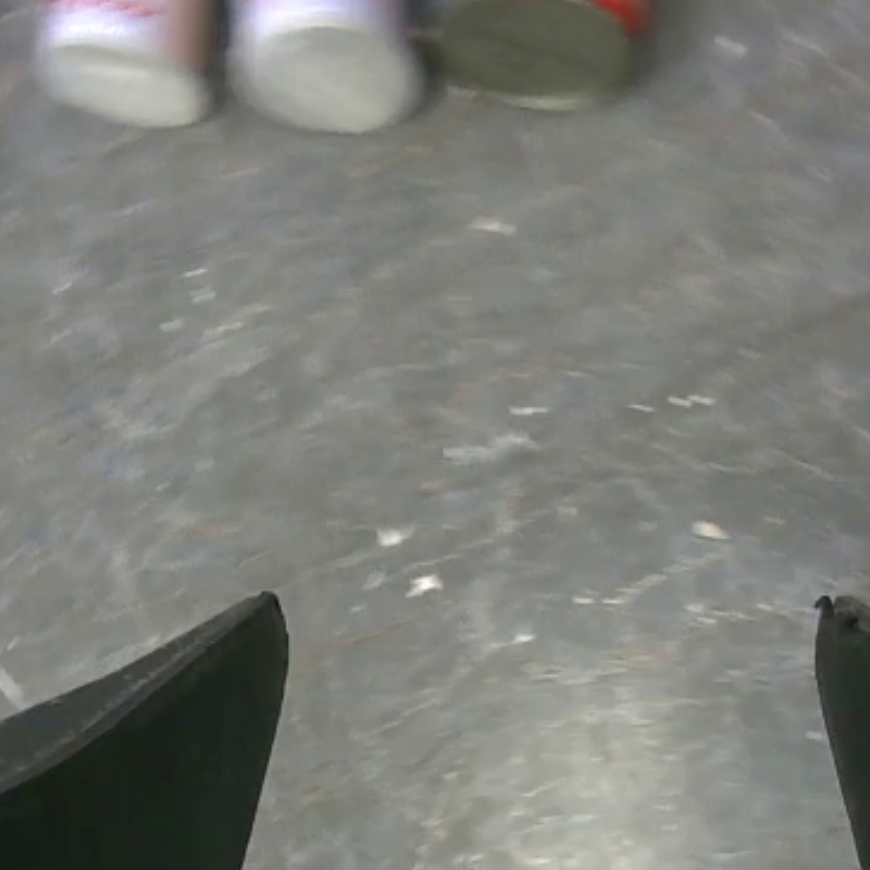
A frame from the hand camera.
Prompt: Which direction, as seen by the camera, would carry the tall can located at (322, 53) away from the dark can located at (535, 25) rather than toward it: left or right?
Options: left | right
Response: left

Prompt: Once the image is turned upside down by a half-turn rotation, is the dark can located at (535, 25) on the left or right of the tall can located at (322, 53)?
Options: right | left
Response: left

